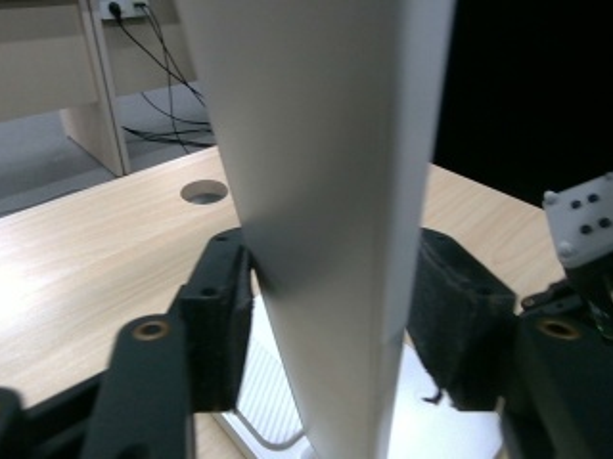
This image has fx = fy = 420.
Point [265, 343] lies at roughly 28.6 cm from the camera.
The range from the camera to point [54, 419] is 6.1 cm.
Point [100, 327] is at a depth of 28.7 cm.
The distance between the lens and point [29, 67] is 128.2 cm.
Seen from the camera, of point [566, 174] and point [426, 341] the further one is point [566, 174].
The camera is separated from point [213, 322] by 7.3 cm.
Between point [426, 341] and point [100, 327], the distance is 26.6 cm.
